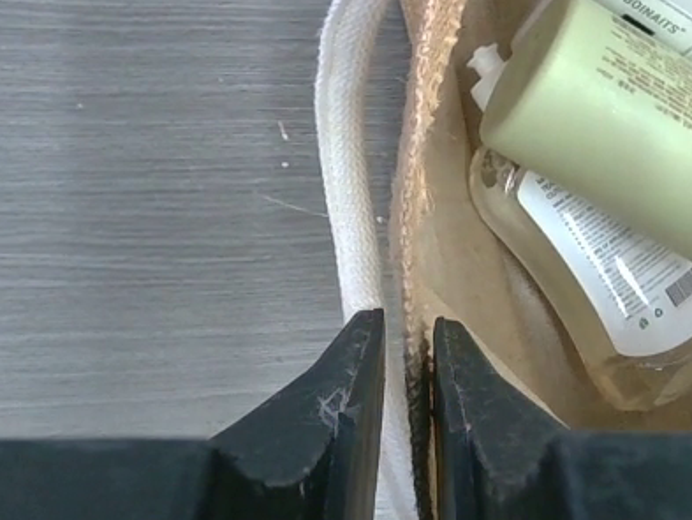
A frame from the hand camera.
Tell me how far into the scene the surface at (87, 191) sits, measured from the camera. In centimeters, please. roughly 35.4 centimeters
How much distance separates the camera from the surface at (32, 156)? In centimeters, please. roughly 35.4 centimeters
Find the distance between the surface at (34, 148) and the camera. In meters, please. roughly 0.354 meters
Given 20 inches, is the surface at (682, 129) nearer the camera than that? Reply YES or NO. YES
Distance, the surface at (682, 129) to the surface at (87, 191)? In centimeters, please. roughly 27.4 centimeters
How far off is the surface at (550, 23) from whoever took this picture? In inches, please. roughly 9.9 inches
